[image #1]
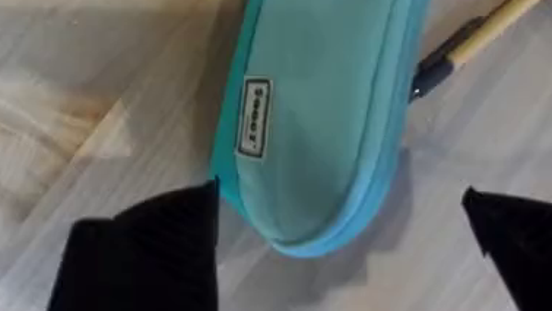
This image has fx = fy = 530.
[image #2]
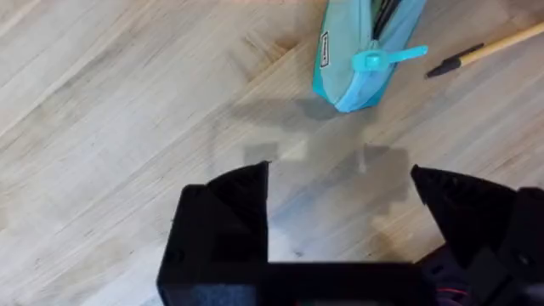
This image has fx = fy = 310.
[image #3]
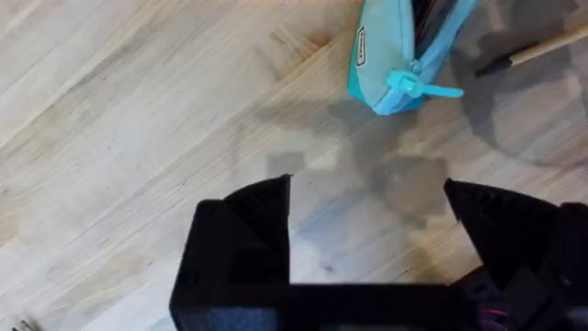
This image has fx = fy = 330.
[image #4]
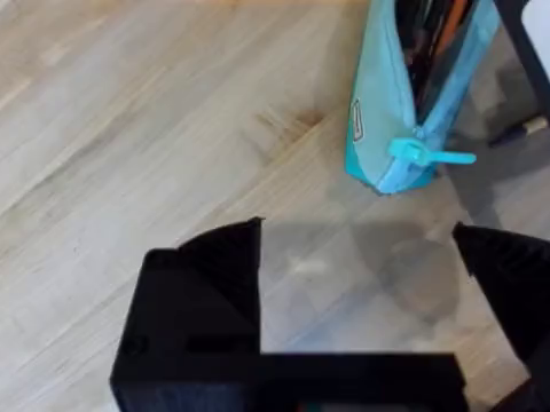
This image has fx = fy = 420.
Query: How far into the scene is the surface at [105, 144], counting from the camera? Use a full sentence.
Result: The camera sees the surface at [105, 144] at a depth of 42.3 cm.
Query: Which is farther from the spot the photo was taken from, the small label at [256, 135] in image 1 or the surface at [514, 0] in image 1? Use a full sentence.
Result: For the small label at [256, 135] in image 1 versus the surface at [514, 0] in image 1, the deeper object is the surface at [514, 0] in image 1.
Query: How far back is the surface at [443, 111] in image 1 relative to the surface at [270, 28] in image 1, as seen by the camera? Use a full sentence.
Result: With the surface at [270, 28] in image 1 set to zero depth, the surface at [443, 111] in image 1 sits at 8.5 cm.
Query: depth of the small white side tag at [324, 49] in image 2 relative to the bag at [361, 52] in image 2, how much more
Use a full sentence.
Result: Compared with the bag at [361, 52] in image 2, the small white side tag at [324, 49] in image 2 is farther from the lens by 5.1 cm.
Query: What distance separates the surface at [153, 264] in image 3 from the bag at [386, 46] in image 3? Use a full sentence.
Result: Measured point to point, the surface at [153, 264] in image 3 and the bag at [386, 46] in image 3 are 34.2 cm apart.
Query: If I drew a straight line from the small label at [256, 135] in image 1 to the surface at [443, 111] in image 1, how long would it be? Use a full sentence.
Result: The distance from the small label at [256, 135] in image 1 to the surface at [443, 111] in image 1 is 13.4 cm.
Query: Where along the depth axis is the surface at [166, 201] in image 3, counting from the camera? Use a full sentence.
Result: Along the camera's viewing axis, the surface at [166, 201] in image 3 is 38.6 cm out.
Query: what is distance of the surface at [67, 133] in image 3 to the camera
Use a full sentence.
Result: In camera coordinates, the surface at [67, 133] in image 3 has a depth of 39.1 cm.
